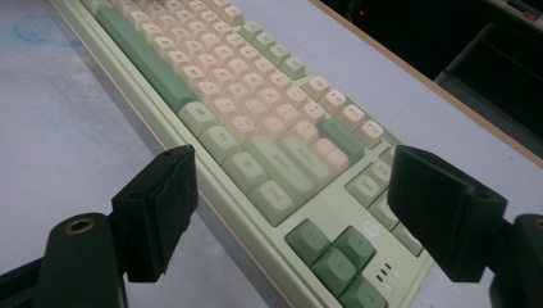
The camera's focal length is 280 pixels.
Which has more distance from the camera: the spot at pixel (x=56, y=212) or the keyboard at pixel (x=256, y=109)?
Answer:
The keyboard at pixel (x=256, y=109)
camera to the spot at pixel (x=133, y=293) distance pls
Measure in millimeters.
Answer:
Approx. 126 millimeters
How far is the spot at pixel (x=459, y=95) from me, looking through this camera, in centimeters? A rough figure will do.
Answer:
Approx. 146 centimeters
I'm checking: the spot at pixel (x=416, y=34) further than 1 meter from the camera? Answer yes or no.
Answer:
Yes
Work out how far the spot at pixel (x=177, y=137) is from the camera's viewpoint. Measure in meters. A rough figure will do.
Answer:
Approx. 0.17 meters
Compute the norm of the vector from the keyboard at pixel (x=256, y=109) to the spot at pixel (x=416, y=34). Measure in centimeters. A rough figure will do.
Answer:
Approx. 171 centimeters
